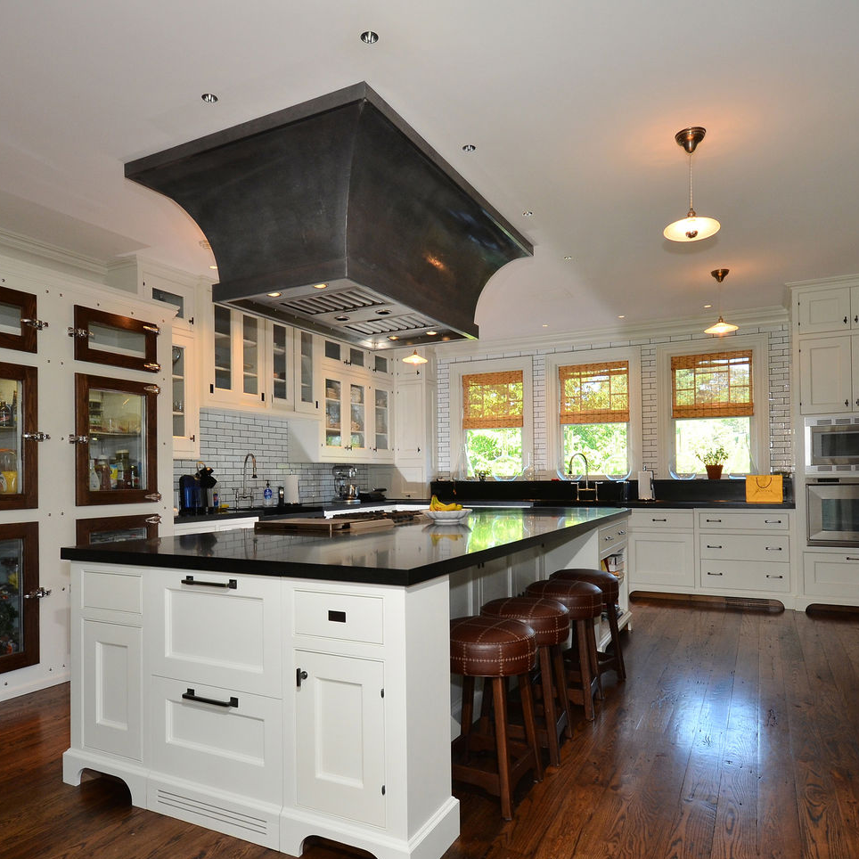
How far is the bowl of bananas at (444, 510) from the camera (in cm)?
385.0
